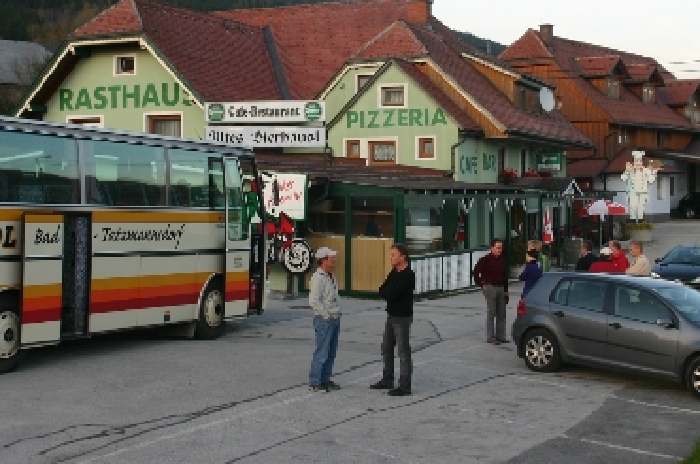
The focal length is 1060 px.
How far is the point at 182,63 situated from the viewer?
3680 centimetres

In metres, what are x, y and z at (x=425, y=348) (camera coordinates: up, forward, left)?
(-1.98, 18.34, -1.28)

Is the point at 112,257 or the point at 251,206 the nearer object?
the point at 112,257

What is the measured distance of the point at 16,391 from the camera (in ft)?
42.1

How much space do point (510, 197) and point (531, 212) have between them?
328 centimetres

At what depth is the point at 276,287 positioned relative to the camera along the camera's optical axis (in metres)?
27.0

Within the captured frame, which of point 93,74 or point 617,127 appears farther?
point 617,127

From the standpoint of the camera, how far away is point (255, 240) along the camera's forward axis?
19628mm

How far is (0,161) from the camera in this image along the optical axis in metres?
13.9

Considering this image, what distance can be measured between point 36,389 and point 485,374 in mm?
6442

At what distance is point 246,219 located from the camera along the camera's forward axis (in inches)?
753

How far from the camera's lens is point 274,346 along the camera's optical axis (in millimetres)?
17695

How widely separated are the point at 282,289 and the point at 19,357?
40.7 feet

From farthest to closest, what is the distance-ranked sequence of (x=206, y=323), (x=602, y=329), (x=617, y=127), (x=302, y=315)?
(x=617, y=127) > (x=302, y=315) > (x=206, y=323) > (x=602, y=329)

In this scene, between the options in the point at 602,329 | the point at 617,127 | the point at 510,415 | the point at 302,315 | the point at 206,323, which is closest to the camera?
the point at 510,415

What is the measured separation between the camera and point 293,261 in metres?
26.4

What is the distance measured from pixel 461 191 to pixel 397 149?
820cm

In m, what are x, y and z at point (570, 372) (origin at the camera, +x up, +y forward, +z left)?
(-2.07, 16.05, -3.25)

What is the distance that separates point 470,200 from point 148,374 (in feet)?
65.1

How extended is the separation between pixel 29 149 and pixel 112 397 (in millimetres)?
3878

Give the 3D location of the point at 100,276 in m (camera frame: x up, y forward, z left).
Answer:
(-0.66, 15.65, 3.71)

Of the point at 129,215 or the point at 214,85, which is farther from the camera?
the point at 214,85

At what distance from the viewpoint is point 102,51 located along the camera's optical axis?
37729 millimetres
